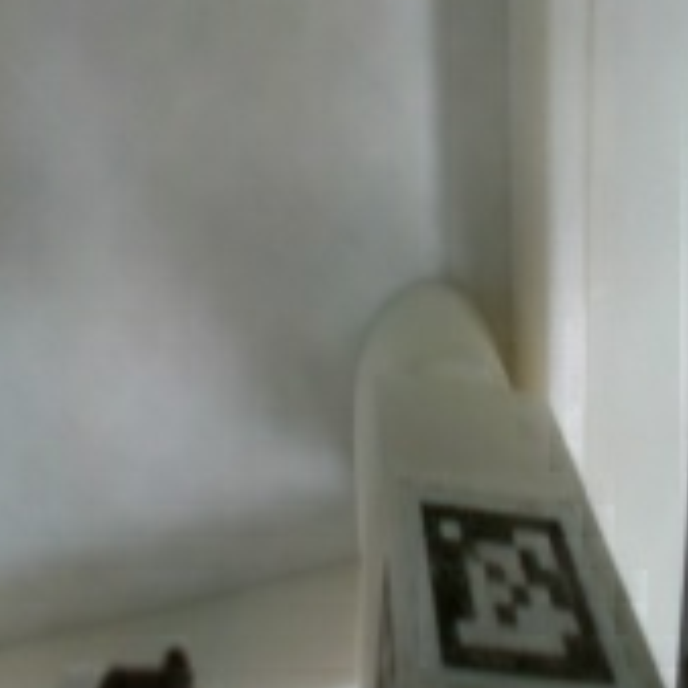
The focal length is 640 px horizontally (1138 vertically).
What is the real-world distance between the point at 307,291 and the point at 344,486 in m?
0.026

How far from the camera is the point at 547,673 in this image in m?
0.075

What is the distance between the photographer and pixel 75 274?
131 mm

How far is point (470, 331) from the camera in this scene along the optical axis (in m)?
0.124

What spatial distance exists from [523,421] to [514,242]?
0.029m

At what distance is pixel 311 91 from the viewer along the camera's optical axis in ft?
0.411

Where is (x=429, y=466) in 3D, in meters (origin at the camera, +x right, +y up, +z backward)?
(0.013, -0.011, -0.099)

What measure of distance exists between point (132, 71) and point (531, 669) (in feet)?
0.306

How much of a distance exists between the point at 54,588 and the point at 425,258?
8.8 centimetres

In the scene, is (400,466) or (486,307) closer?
(400,466)

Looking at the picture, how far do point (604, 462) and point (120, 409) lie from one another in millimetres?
96

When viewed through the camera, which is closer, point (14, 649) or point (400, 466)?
point (400, 466)

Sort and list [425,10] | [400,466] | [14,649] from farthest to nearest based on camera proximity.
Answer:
[14,649] > [425,10] > [400,466]

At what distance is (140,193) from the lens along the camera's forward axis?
128mm

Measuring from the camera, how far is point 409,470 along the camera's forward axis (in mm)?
98

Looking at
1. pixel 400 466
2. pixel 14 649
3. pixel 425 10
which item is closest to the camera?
pixel 400 466

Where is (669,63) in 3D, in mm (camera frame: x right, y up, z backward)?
(53, 26, -101)

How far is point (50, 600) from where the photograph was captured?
143 millimetres

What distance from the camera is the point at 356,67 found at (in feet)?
0.409

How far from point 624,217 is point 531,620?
48mm

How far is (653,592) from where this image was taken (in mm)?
122

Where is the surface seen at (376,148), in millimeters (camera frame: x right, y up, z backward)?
(6, 22, -128)

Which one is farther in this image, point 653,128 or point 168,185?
point 168,185
